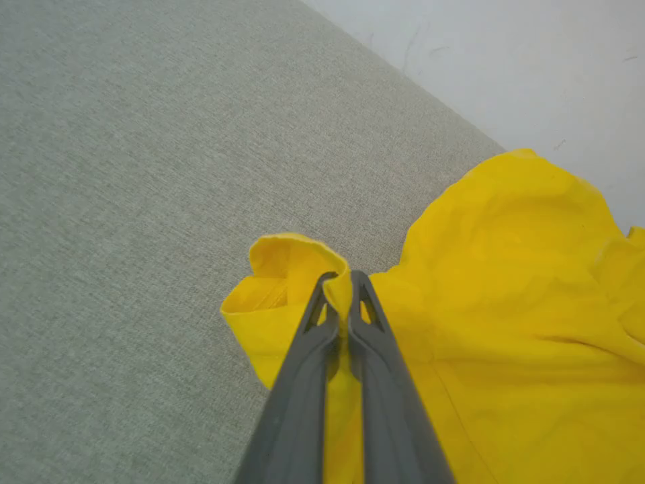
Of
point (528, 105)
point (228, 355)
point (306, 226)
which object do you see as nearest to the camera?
point (228, 355)

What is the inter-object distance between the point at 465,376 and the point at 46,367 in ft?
0.601

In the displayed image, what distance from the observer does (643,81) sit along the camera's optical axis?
35.1 centimetres

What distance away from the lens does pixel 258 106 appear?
23.2 centimetres

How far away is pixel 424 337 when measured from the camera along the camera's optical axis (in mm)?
155

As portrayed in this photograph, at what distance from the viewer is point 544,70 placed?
0.398m

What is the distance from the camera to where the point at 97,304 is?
145 millimetres

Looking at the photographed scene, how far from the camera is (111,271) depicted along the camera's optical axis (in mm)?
153

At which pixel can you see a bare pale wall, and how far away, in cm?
(600, 67), 36.5 cm

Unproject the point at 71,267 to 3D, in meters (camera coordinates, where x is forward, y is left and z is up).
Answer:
(0.149, 0.106, -0.011)

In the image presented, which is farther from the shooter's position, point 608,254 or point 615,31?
point 615,31

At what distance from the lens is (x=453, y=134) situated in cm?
31.9

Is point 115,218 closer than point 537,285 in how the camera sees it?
Yes

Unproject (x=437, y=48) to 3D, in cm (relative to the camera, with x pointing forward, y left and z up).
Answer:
(44.6, -16.2, 27.6)

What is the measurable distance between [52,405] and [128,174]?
106mm

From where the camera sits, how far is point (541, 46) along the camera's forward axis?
38.1 cm

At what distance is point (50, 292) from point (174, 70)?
160 millimetres

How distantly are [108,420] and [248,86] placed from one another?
8.34 inches
